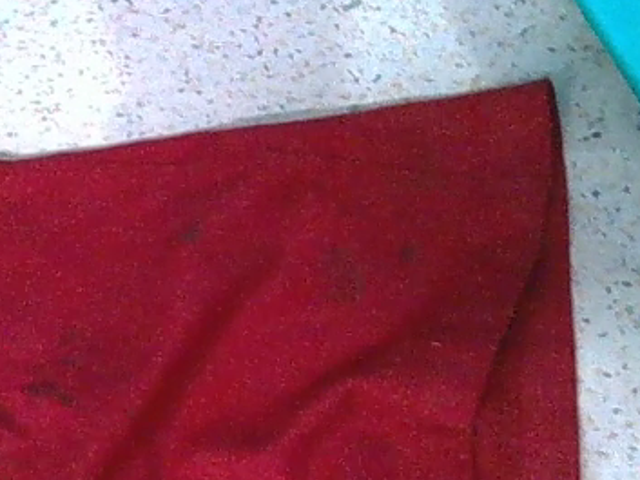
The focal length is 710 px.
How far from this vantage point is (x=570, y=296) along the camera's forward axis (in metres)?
0.233

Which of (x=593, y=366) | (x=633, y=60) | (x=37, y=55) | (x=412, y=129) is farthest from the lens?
(x=37, y=55)

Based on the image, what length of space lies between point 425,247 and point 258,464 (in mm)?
93

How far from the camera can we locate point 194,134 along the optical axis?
11.09 inches

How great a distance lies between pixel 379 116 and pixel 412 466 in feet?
0.400

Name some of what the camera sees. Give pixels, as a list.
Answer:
- teal mesh basket [630, 17]

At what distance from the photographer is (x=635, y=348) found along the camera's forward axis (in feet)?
0.743

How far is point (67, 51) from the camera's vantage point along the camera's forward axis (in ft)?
1.036

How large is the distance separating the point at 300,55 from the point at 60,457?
0.590 ft

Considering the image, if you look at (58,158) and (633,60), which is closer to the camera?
(633,60)

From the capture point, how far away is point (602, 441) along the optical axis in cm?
22.1

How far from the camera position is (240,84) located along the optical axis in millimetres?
288

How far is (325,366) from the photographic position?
0.242 meters

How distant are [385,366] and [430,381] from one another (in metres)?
0.015

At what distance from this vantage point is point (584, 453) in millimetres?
221

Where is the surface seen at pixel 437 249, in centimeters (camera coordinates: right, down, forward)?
(3.9, 0.3, 24.6)

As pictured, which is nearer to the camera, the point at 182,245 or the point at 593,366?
the point at 593,366

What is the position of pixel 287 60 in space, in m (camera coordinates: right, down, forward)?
(-0.014, -0.070, 0.285)
